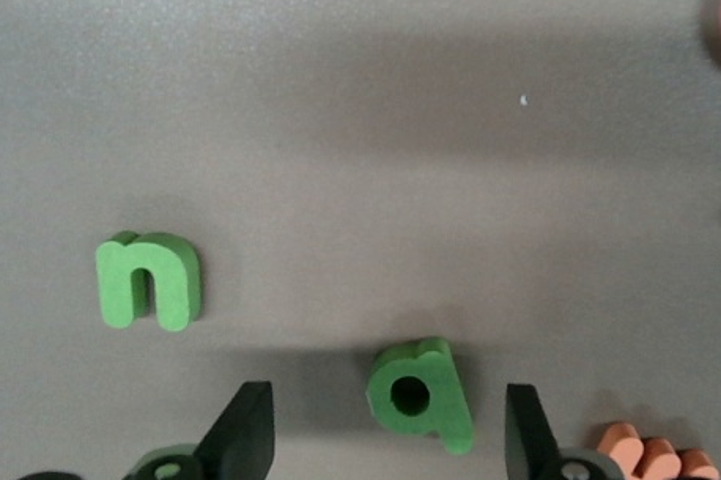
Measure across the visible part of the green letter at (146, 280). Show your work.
Actual span ≈ 2.5 cm
Endpoints: (98, 280), (199, 280)
Apparent span = 199 - 98 = 101 px
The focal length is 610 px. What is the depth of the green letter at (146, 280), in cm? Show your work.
Distance = focal length × actual span / apparent span = 610 × 2.5 / 101 = 15.1 cm
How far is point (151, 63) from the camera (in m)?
0.146
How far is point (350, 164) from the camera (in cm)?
15.3
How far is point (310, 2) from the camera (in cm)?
14.2
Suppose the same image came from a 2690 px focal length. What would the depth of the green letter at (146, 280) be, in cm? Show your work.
Distance = focal length × actual span / apparent span = 2690 × 2.5 / 101 = 66.6 cm
